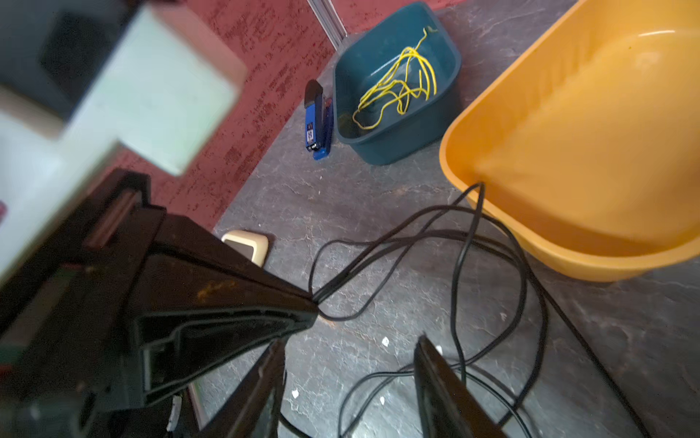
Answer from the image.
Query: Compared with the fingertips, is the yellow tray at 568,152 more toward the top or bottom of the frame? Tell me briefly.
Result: The yellow tray at 568,152 is nearer the top of the frame than the fingertips.
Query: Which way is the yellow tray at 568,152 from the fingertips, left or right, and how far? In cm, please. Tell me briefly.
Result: From here, 20.4 centimeters to the right.
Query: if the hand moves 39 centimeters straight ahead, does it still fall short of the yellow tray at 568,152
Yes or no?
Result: no
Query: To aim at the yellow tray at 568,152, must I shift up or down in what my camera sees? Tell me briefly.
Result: Up, in the camera frame.
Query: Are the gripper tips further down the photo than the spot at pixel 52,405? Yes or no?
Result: No.
